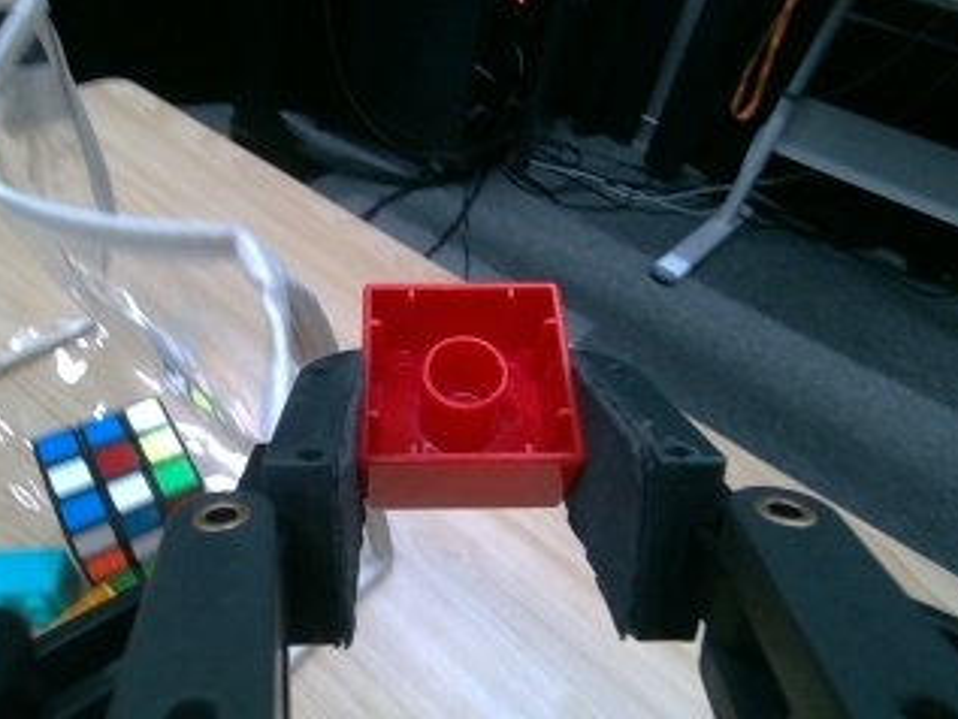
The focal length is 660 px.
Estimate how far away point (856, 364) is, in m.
1.505
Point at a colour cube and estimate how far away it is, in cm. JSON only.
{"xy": [119, 469], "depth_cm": 27.7}
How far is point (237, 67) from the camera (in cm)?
164.1
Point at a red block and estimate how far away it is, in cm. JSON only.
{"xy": [469, 439], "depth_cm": 9.4}
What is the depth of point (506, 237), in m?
1.702
